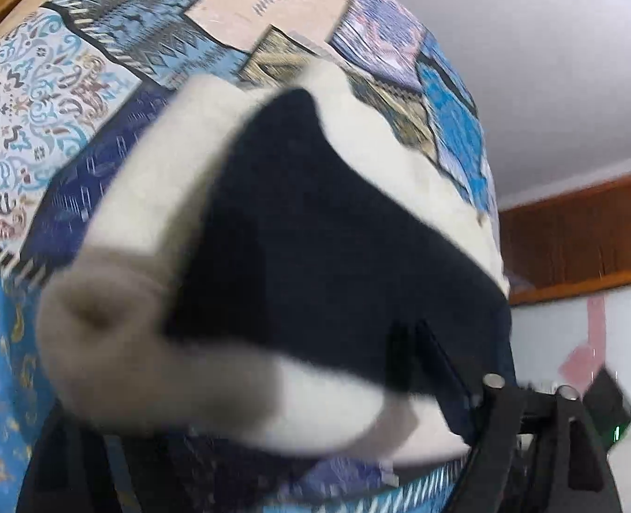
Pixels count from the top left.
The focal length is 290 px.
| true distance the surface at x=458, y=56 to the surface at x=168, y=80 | 150.9 cm |
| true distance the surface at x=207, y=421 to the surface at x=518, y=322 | 157.0 cm |
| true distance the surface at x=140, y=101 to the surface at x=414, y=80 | 41.4 cm |
